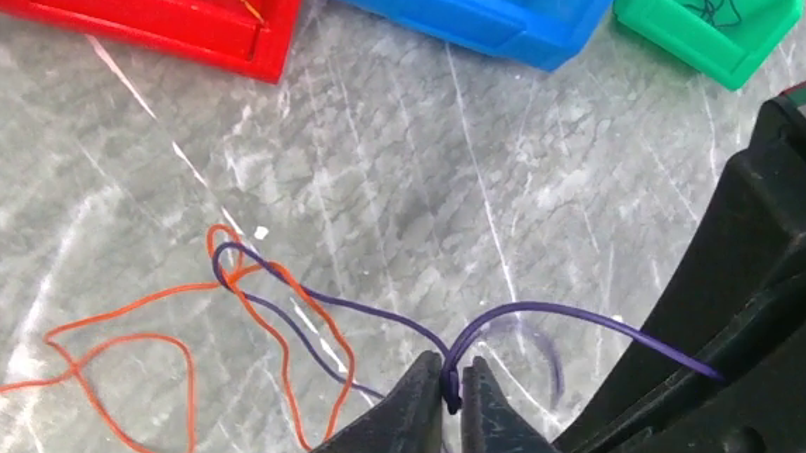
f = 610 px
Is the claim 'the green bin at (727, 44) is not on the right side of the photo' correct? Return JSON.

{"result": "no"}

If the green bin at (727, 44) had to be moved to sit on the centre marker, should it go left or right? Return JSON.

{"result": "left"}

